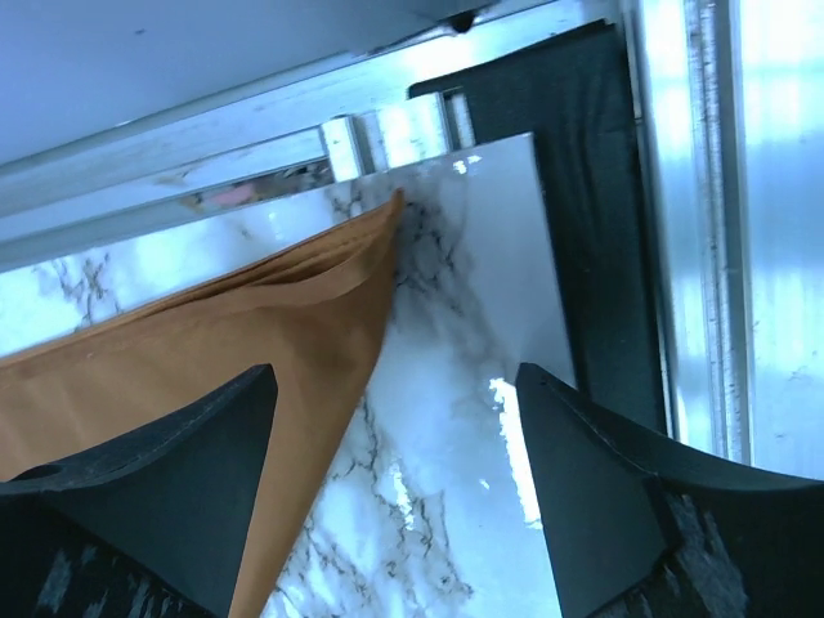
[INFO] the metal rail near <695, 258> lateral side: Right.
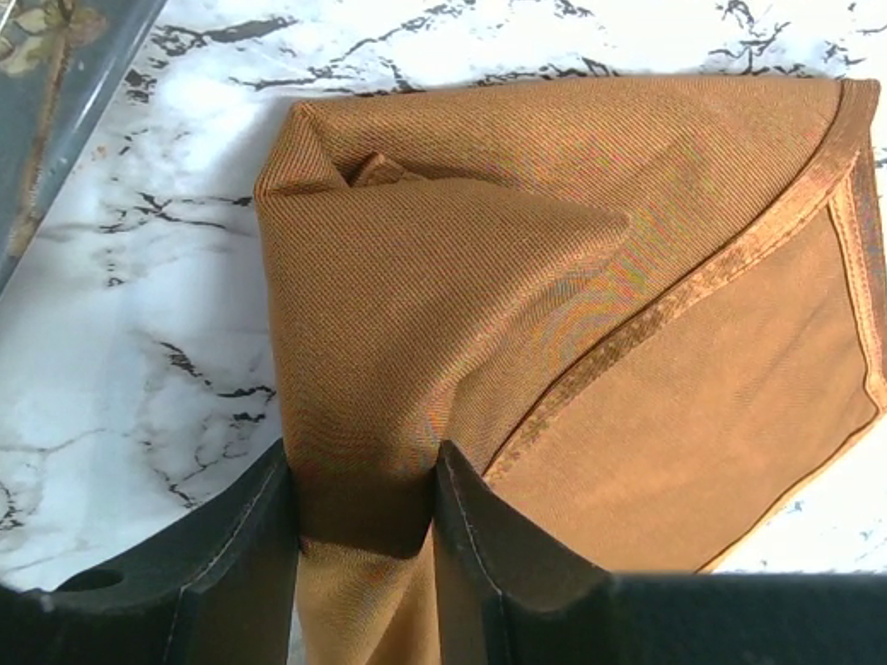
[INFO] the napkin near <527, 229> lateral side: Right.
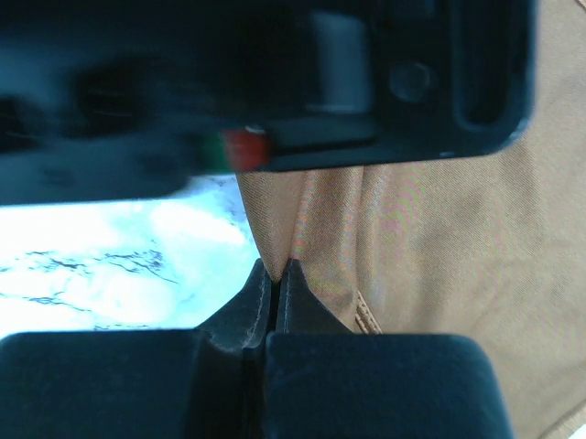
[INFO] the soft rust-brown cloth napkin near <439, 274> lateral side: Right.
